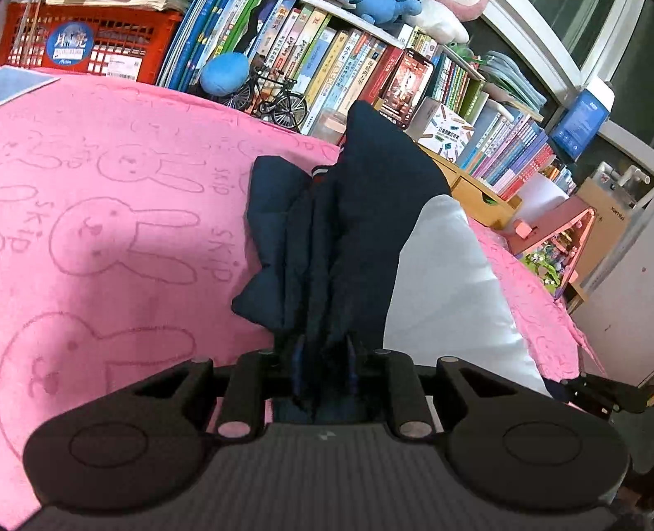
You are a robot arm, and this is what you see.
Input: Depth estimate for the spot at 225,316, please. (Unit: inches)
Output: 6.5 inches.
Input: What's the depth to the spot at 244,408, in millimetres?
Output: 67 millimetres.
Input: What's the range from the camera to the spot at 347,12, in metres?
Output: 0.378 metres.
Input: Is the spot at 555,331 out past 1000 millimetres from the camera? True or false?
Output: False.
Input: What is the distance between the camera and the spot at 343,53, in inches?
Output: 17.4 inches.
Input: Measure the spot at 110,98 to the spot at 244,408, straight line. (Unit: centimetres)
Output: 43.2 centimetres.
